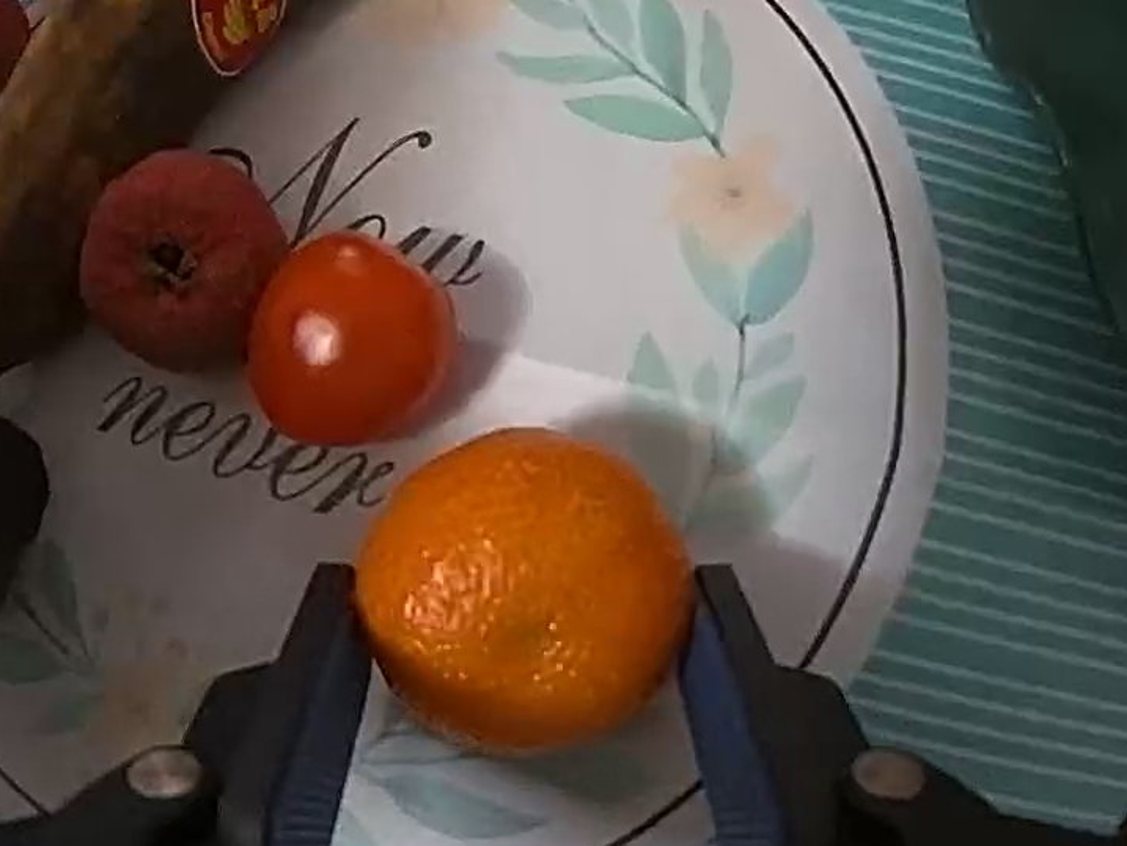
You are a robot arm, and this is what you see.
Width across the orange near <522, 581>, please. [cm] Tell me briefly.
Approximately 3.8 cm.

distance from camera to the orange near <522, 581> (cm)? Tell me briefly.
About 10.3 cm.

